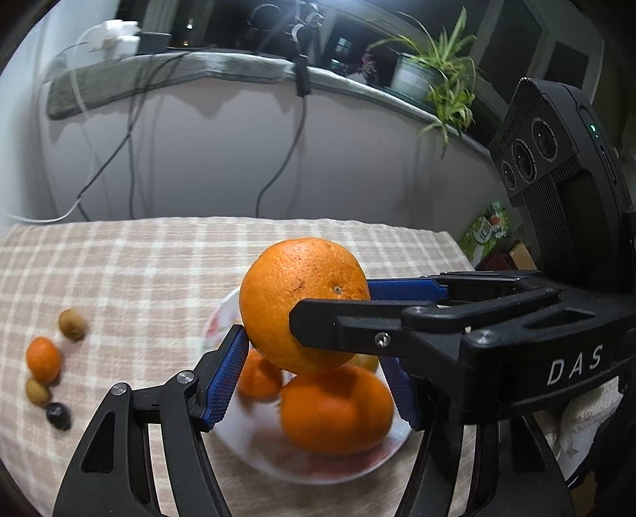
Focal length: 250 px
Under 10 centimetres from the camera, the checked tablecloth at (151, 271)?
No
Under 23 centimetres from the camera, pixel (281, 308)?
Yes
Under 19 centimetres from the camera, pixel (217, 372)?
Yes
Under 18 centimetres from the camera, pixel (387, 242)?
No
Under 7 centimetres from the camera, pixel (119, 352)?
No
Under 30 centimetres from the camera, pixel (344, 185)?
No
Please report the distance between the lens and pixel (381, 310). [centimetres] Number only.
7.6
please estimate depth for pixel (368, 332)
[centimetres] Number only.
7.0
